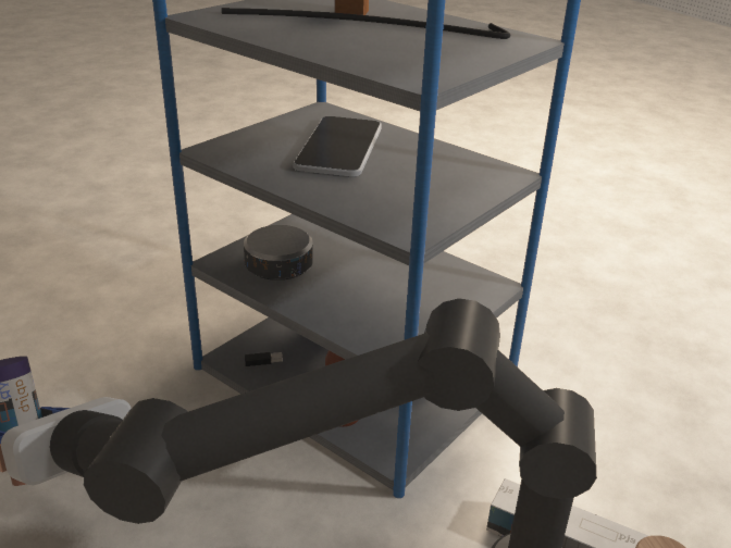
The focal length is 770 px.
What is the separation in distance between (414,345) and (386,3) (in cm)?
46.5

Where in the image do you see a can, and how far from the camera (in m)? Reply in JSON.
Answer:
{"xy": [279, 252], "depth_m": 0.927}

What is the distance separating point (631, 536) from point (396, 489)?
0.253 metres

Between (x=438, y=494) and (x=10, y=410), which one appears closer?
(x=10, y=410)

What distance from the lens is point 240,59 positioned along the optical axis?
224.5cm

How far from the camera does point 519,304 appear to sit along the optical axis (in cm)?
95.8

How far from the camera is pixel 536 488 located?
25.72 inches

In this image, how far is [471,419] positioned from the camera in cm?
96.6

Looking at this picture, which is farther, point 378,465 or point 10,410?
point 378,465

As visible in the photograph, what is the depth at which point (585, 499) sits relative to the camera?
2.856 feet

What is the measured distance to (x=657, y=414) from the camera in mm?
995

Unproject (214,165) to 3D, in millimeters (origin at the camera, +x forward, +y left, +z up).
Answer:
(857, 166, 120)

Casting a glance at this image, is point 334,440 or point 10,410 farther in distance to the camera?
point 334,440

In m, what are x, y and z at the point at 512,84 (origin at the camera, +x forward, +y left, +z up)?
(2.146, -0.415, 0.534)

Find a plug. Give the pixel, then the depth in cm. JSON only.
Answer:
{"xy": [262, 359], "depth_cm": 103.3}

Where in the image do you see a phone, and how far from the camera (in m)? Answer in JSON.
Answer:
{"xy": [338, 147], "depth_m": 0.893}

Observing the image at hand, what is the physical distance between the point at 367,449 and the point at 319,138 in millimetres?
373

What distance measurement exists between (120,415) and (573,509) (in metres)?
0.471

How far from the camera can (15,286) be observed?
47.55 inches

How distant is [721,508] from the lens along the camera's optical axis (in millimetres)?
864
